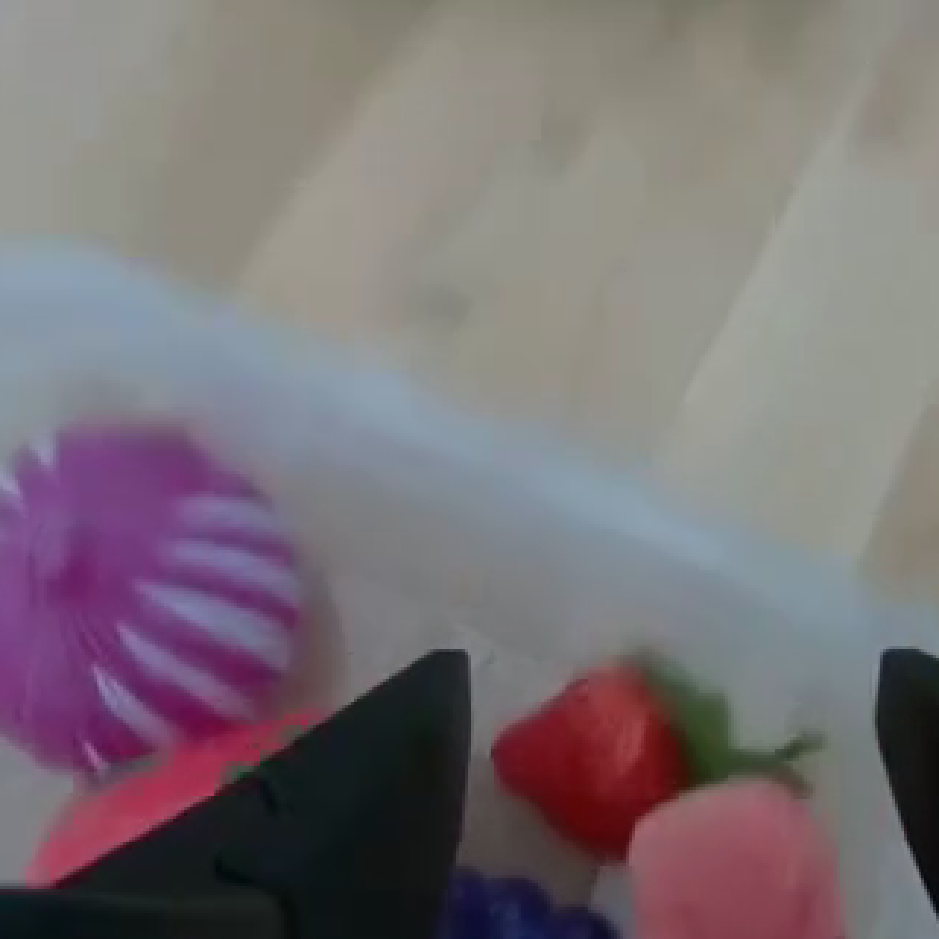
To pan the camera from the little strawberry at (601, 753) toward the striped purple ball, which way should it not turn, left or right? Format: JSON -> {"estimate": "right"}
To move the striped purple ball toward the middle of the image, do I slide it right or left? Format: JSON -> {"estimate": "right"}
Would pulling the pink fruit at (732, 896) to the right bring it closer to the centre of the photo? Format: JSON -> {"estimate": "no"}
